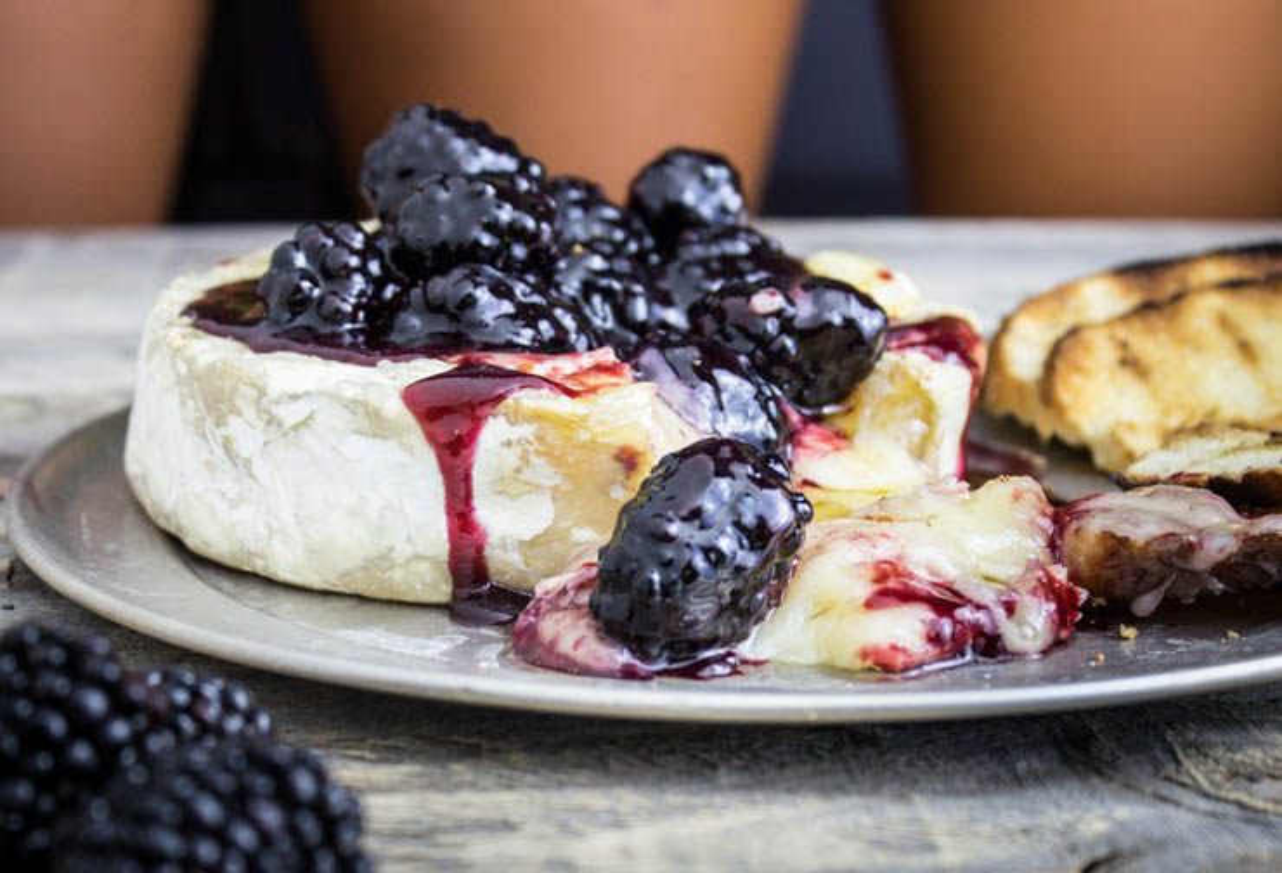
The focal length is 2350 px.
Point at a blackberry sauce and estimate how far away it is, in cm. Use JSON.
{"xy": [456, 456], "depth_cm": 31.5}
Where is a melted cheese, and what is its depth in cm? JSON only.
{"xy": [924, 582], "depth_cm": 29.5}
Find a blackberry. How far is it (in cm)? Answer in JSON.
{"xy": [699, 553], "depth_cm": 28.0}
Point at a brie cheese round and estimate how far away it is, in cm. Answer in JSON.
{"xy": [369, 459], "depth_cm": 31.8}
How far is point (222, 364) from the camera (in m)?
0.326
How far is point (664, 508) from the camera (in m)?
0.282
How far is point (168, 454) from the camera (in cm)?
33.9
